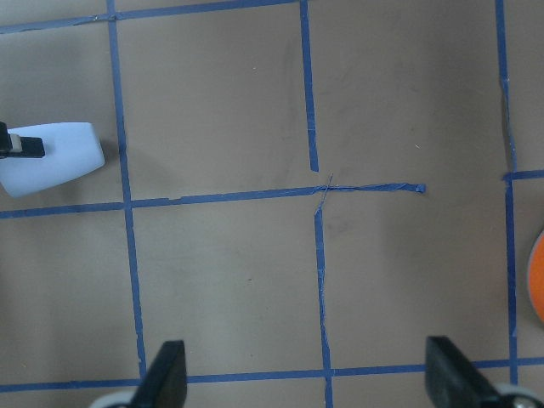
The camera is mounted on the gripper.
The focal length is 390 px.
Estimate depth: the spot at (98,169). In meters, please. 0.508m
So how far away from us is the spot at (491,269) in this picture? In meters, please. 0.493m
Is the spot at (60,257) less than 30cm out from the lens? nope
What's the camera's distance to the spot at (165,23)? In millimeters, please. 493mm
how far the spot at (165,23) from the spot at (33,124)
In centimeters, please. 21.4cm
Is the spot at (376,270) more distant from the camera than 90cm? nope
